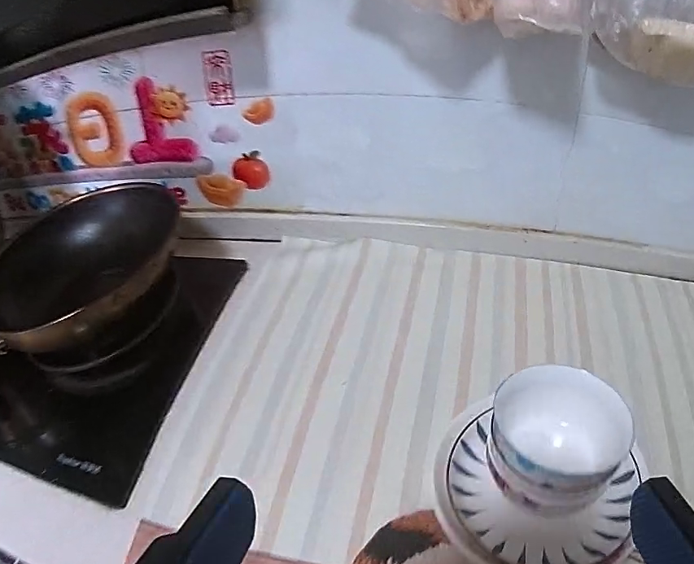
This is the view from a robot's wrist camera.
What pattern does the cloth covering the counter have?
Pastel stripes
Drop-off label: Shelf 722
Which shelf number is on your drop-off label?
Shelf 722
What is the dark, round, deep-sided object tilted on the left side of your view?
It is a wok sitting on a black cooktop.
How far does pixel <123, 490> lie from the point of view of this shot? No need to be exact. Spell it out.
forty-five centimetres
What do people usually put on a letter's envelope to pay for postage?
A stamp
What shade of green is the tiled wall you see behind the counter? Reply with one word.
White
